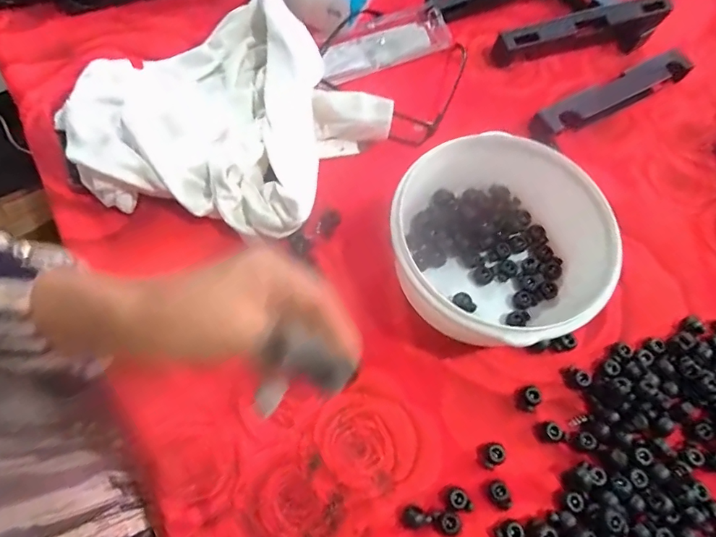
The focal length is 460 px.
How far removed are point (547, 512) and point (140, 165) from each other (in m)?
0.394

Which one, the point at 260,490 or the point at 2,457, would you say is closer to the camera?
the point at 2,457

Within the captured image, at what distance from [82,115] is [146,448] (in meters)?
0.274

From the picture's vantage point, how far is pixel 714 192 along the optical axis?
17.45 inches

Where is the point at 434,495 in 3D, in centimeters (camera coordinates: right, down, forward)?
(5.4, 16.1, 32.7)

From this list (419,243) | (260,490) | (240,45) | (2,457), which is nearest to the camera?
(2,457)

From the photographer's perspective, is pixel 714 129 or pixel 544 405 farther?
pixel 714 129

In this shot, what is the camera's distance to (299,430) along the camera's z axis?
0.339 meters

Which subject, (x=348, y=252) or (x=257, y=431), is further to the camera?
(x=348, y=252)

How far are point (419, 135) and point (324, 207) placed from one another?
11.4 centimetres

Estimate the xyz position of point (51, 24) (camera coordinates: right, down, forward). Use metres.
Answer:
(-0.316, -0.252, 0.474)

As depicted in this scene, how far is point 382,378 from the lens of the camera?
35.9 cm

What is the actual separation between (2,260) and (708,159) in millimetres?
591

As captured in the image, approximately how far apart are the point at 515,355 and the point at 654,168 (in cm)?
24.9

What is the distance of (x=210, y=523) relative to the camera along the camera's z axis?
12.20 inches

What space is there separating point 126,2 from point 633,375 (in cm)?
60.3

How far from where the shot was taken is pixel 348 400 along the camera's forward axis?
351 millimetres

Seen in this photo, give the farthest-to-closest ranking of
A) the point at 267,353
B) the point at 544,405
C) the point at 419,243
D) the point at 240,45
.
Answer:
1. the point at 240,45
2. the point at 419,243
3. the point at 544,405
4. the point at 267,353

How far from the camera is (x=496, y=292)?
1.271 ft

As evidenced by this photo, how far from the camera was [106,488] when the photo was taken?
288 millimetres

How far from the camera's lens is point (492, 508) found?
0.322m

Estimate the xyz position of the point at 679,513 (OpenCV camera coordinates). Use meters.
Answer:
(0.220, 0.168, 0.315)

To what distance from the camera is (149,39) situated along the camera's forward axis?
0.485 meters
